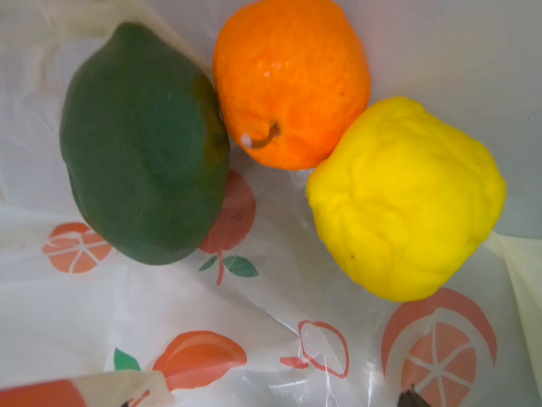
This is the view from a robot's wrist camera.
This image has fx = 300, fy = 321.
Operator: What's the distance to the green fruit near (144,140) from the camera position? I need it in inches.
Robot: 4.6 in.
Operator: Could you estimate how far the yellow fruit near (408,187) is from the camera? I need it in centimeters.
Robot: 10.3 cm.
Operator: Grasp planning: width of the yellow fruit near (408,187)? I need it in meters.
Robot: 0.060 m.
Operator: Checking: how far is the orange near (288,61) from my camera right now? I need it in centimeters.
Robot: 11.0 cm.
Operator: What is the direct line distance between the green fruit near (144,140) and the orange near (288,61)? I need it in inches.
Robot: 2.4 in.
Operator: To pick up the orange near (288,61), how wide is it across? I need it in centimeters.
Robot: 6.2 cm.
